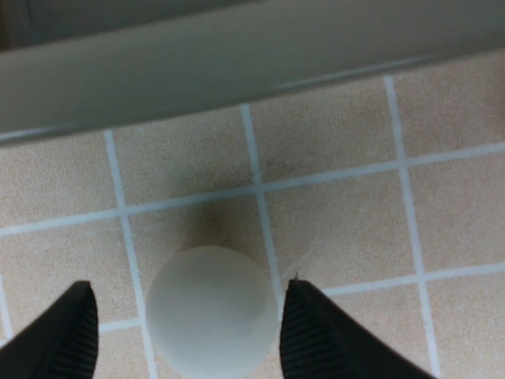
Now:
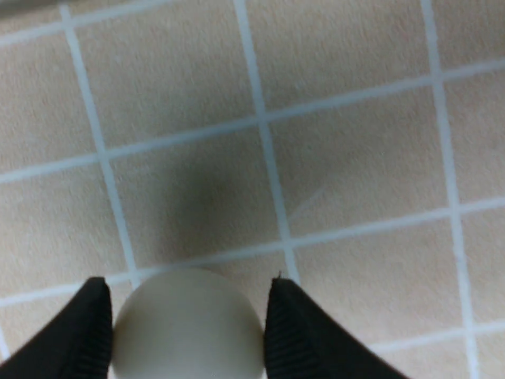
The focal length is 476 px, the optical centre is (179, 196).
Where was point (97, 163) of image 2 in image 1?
[117, 217]
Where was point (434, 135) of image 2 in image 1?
[402, 210]
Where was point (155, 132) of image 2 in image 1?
[168, 194]
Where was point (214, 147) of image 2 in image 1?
[218, 210]
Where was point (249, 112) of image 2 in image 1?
[248, 182]
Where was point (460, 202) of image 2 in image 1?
[425, 270]
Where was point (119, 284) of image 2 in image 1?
[129, 328]
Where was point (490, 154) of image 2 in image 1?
[448, 229]
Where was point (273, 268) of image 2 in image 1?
hidden
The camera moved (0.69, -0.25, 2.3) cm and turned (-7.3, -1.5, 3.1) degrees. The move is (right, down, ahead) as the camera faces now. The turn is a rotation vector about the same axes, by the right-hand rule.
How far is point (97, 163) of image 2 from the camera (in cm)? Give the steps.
In image 1: (117, 217)
Lens distortion: small
With the camera's turn undone = (117, 217) rotated by (7.3, 1.5, -3.1) degrees = (129, 159)
Shift in x = 129 - 97 = 32 px
Pixels from centre = 129 - 179 = -50 px
Depth = (focal length × move right - pixels from centre × move ahead) / shift = (476 × 0.69 - (-50) × 2.3) / 32 = (328.44 - (-115)) / 32 = 443.44 / 32 = 13.9 cm
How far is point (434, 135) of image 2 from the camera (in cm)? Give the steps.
In image 1: (402, 210)
Lens distortion: small
With the camera's turn undone = (402, 210) rotated by (7.3, 1.5, -3.1) degrees = (418, 136)
Shift in x = 418 - 434 = -16 px
Pixels from centre = 418 - 179 = 239 px
Depth = (focal length × move right - pixels from centre × move ahead) / shift = (476 × 0.69 - 239 × 2.3) / (-16) = (328.44 - 549.7) / (-16) = -221.26 / (-16) = 13.8 cm
